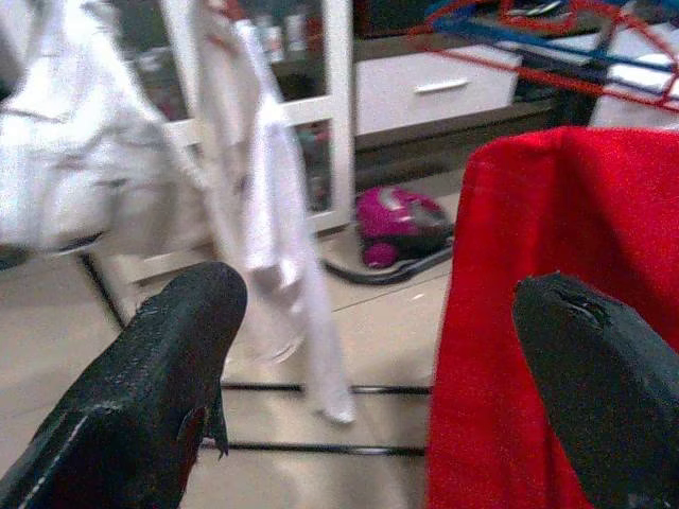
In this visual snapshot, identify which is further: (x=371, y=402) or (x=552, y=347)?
(x=371, y=402)

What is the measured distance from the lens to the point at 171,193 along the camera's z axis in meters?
0.475

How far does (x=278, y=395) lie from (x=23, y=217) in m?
0.608

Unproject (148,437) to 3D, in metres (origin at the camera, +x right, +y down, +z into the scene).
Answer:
(-0.027, 0.025, 0.060)

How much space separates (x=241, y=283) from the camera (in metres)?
0.099

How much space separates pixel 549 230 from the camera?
288 millimetres

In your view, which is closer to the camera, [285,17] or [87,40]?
[87,40]

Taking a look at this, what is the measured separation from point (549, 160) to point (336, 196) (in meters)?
1.042

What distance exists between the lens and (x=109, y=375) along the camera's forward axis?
0.196 ft

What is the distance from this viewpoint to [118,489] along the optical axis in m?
0.058

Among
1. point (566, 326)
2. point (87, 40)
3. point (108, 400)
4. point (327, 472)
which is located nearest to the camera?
point (108, 400)

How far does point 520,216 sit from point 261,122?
0.242 m

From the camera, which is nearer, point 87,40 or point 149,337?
point 149,337

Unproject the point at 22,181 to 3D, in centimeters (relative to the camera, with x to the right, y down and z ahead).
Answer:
(-28.5, -6.5, 38.0)

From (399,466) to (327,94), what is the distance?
0.857 m

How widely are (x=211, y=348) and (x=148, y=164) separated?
1.280 feet

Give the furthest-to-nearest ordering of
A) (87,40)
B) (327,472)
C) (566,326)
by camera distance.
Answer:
(327,472) → (87,40) → (566,326)

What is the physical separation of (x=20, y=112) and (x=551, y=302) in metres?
0.442

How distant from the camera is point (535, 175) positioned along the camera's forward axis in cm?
28.1

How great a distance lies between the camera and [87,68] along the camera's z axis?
36.6cm

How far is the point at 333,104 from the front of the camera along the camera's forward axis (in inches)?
43.42

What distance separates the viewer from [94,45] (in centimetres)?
36.7

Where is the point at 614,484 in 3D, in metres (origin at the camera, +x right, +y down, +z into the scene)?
(0.042, 0.035, 0.066)
